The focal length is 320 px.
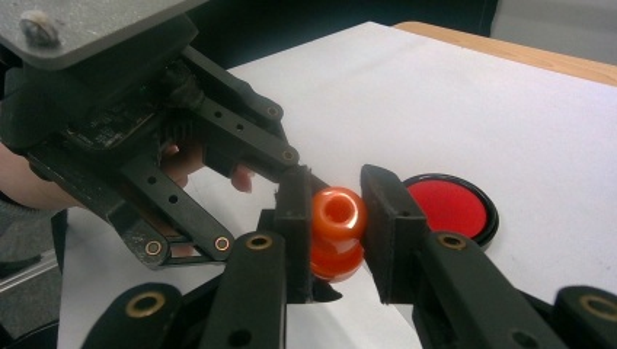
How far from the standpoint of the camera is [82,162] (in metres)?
0.104

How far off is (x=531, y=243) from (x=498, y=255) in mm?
23

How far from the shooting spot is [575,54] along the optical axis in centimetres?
132.9

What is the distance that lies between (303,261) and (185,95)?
0.269 feet

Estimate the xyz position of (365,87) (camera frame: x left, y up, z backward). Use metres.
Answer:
(-0.069, 0.103, -0.377)

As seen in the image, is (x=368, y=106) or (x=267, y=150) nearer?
(x=267, y=150)

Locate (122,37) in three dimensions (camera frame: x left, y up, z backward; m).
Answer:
(0.042, 0.031, -0.072)

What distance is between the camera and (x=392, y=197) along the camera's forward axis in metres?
0.078

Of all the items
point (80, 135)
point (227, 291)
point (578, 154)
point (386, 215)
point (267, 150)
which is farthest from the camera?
point (578, 154)

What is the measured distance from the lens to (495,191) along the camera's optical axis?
23.0 cm

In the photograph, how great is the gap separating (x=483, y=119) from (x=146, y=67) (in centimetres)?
29.8

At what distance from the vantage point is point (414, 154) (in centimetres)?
27.4

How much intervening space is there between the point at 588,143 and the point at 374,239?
0.903ft

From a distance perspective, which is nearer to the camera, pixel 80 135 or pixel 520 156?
pixel 80 135

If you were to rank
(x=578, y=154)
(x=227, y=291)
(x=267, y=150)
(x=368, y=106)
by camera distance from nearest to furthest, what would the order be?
(x=227, y=291)
(x=267, y=150)
(x=578, y=154)
(x=368, y=106)

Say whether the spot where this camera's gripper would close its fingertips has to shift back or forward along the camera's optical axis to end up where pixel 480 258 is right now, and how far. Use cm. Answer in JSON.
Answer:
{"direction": "back", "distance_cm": 5.0}

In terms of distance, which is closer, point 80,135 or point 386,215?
point 386,215

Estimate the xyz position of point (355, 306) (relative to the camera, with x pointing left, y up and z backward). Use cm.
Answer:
(-2.7, -7.5, -18.0)

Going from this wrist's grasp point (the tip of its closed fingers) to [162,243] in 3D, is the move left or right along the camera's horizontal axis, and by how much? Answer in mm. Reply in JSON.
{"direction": "left", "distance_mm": 57}

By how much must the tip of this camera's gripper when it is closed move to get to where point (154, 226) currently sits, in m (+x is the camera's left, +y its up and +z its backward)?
(0.064, -0.012, -0.002)

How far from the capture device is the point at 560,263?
0.594 ft

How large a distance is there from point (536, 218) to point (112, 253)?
0.982 ft

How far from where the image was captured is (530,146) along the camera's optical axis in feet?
0.856

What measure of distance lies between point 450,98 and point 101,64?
1.081 ft

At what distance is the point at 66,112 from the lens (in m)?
0.102

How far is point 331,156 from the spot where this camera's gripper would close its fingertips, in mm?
177

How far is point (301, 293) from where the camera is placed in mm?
73
